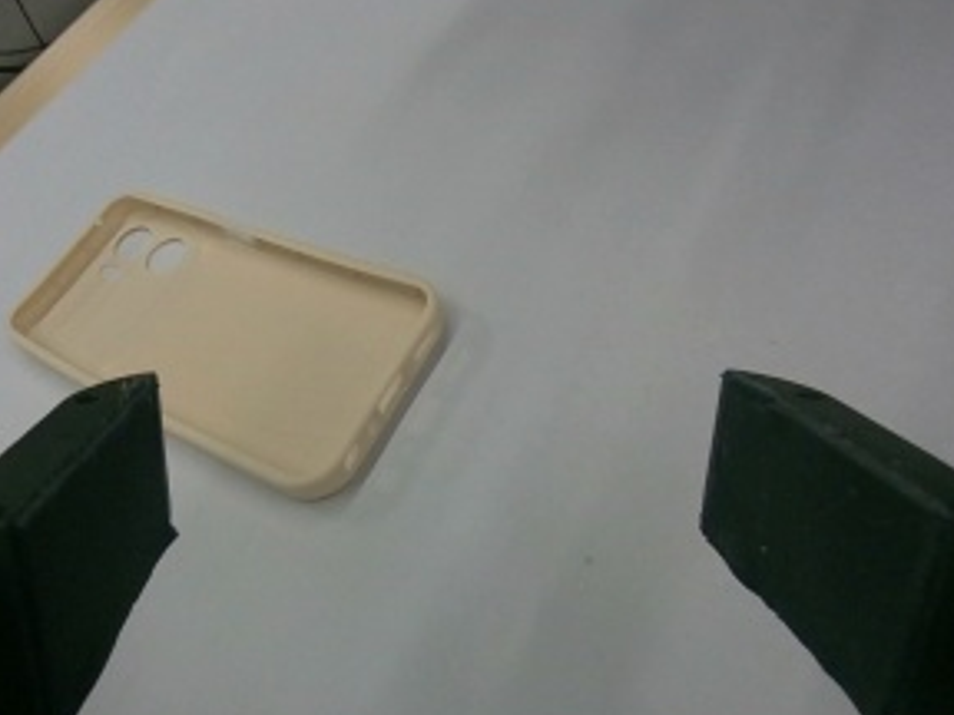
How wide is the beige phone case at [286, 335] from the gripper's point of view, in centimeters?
About 8.1cm
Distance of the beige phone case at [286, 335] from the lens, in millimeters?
About 250mm
